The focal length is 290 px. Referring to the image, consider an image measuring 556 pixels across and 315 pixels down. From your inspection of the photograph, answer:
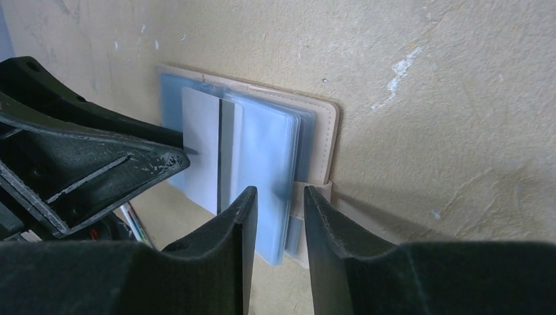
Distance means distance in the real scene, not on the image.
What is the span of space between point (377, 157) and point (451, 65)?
48mm

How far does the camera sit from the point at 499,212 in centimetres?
10.9

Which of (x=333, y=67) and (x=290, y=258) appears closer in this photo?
(x=333, y=67)

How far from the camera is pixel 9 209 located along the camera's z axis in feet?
0.508

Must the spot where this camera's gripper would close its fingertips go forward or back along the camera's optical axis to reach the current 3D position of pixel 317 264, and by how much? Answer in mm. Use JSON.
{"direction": "back", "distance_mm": 58}

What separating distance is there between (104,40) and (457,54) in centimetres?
30.2

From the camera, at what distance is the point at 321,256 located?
0.082 m

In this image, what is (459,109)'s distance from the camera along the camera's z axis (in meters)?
0.107

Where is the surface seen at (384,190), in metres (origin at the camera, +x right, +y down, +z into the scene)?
(0.048, 0.013, 0.136)

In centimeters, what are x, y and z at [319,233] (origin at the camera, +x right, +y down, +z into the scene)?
(1.1, 2.2, 8.9)

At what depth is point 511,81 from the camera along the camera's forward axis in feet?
0.315

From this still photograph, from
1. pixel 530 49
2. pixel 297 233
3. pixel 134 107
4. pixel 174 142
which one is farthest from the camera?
pixel 134 107

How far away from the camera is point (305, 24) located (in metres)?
0.138

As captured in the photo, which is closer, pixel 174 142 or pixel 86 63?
pixel 174 142

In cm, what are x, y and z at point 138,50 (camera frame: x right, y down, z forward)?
(-12.4, -9.5, 24.0)

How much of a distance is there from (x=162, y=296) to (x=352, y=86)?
4.61 inches

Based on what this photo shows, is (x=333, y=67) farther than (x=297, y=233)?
No

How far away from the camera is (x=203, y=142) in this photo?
0.191 m

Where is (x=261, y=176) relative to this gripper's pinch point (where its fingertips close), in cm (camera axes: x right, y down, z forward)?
(-1.1, -0.7, 1.8)

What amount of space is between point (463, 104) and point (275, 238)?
0.119 m

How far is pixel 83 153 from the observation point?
0.539ft

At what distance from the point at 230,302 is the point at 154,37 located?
0.713 ft

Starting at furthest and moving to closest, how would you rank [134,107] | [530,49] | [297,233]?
[134,107] > [297,233] > [530,49]

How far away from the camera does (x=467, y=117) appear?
107mm

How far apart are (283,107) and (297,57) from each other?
0.089 feet

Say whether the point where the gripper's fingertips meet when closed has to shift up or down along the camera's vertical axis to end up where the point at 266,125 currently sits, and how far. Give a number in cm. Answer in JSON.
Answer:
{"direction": "up", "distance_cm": 3.5}

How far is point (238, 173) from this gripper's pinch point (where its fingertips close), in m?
0.041
